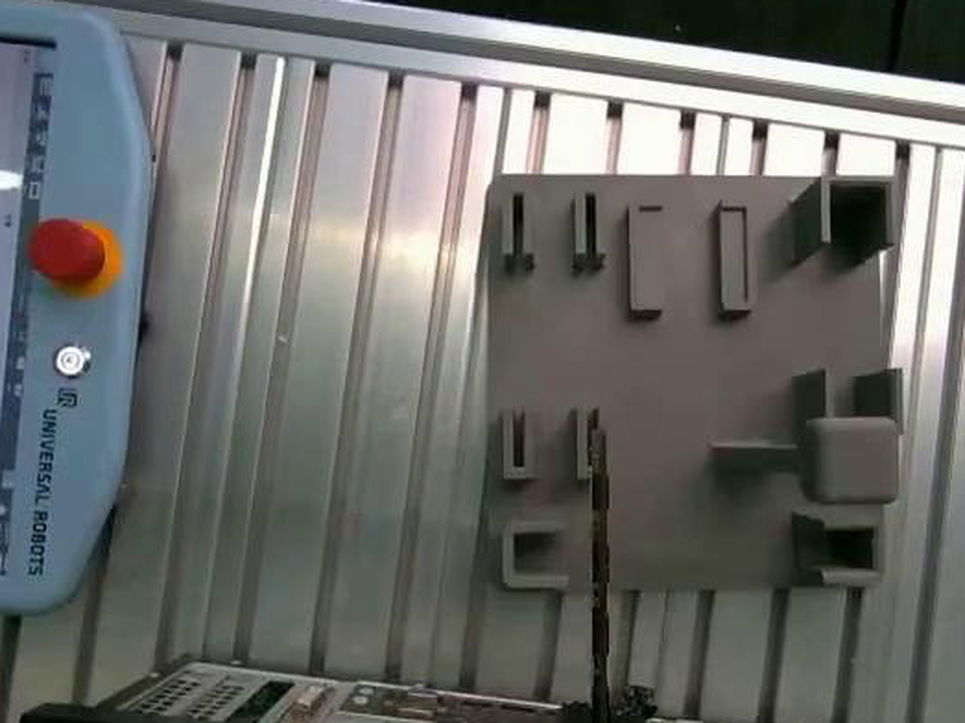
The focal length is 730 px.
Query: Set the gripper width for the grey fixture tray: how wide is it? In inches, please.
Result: 7.9
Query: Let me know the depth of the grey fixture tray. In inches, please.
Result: 15.0
